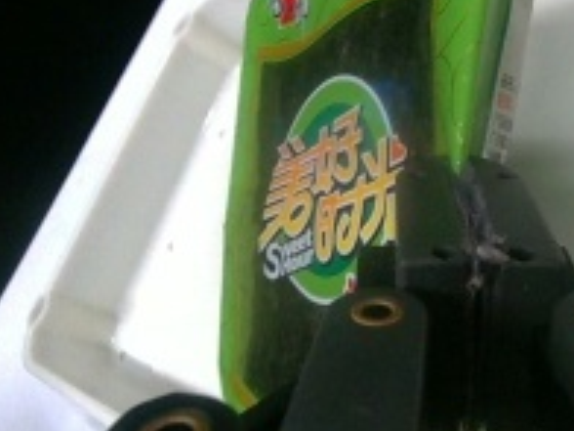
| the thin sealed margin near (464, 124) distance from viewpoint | 10cm |
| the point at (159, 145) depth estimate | 34cm |
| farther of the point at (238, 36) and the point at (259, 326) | the point at (238, 36) |
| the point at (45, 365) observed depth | 29cm |
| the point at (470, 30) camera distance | 10cm |
